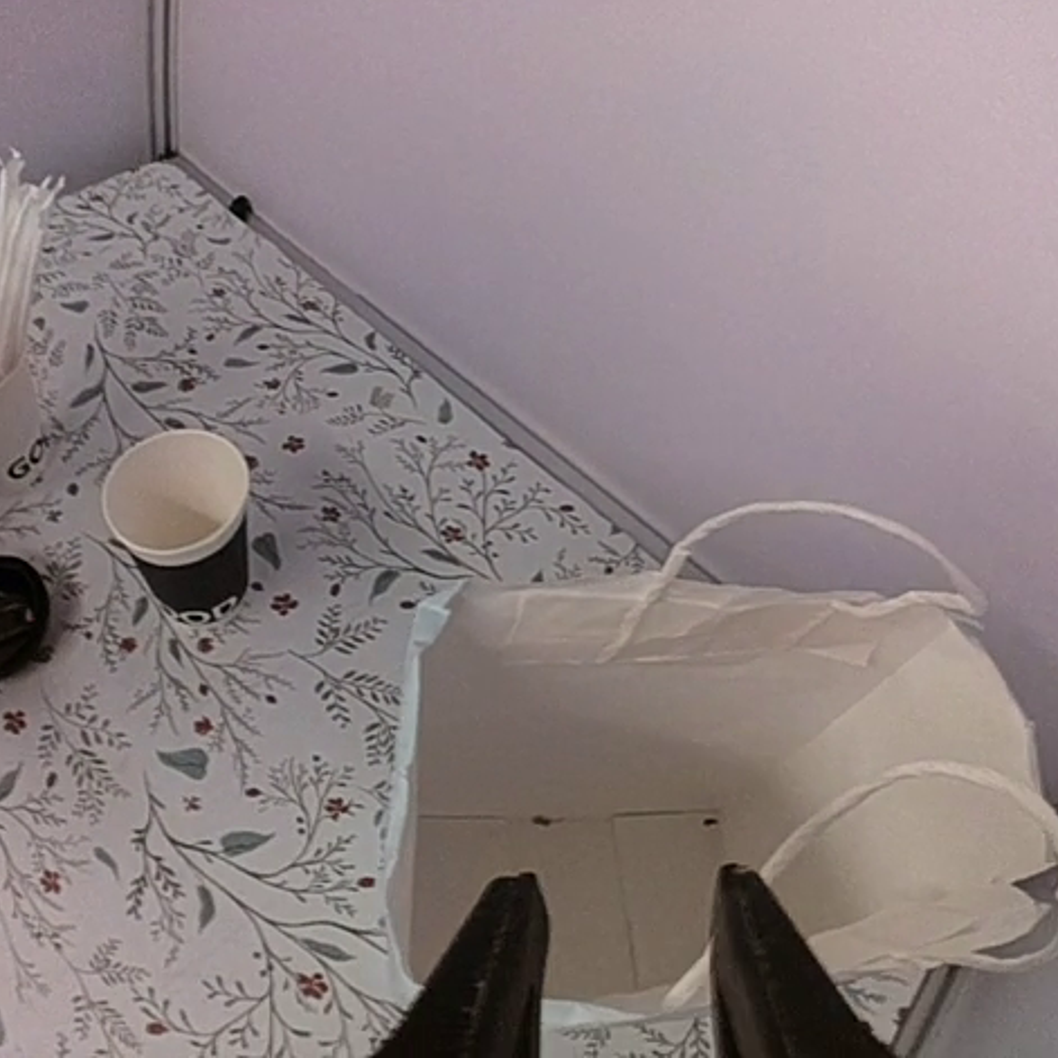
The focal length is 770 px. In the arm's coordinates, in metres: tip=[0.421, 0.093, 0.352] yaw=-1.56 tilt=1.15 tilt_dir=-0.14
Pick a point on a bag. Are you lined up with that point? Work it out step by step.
Bag: pixel (614, 737)
Going straight down, the gripper lands at: (438, 1001)
Gap right in the image ≈ 0.062 m
Gap up in the image ≈ 0.116 m
Image right, in the arm's axes = (cos(yaw), sin(yaw)) = (cos(-1.56), sin(-1.56)) = (0.011, -1.000)
Image up, in the arm's axes = (-sin(yaw), cos(yaw)) = (1.000, 0.011)
Move = gap right × image right + gap up × image up = 0.062 × (0.011, -1.000) + 0.116 × (1.000, 0.011) = (0.117, -0.061) m
Goal = tip + move = (0.421, 0.093) + (0.117, -0.061) = (0.538, 0.032) m
Distance to move = √(0.117² + (-0.061)²) = 0.132 m
Lined up (within 0.02 m)? 0.132 ≥ 0.02, so no
